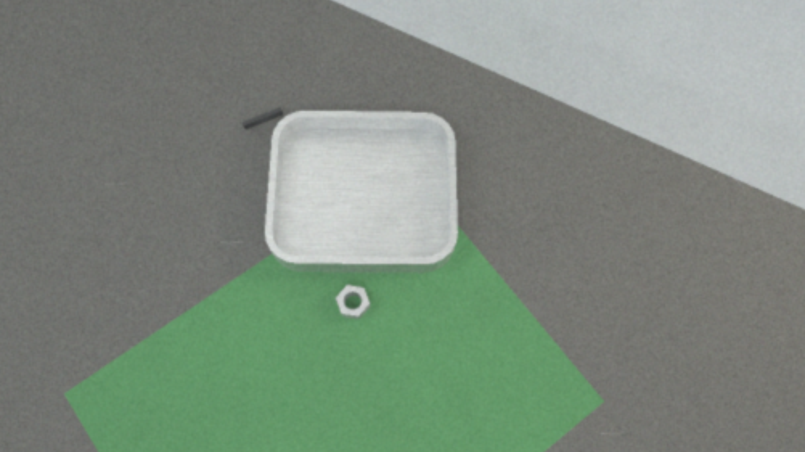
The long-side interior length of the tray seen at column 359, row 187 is 15.7 centimetres.
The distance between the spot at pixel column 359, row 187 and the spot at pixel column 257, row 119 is 12.2 centimetres.
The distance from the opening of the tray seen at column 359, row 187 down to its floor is 2.0 centimetres.
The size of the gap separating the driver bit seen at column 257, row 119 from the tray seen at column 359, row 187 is 1.8 centimetres.
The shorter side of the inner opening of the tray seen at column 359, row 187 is 13.8 centimetres.
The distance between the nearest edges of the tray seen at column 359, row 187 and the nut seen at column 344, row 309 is 1.6 centimetres.
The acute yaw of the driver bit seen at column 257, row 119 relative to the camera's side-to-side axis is 26 degrees.
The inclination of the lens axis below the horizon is 68 degrees.
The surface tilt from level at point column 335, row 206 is 0 degrees.
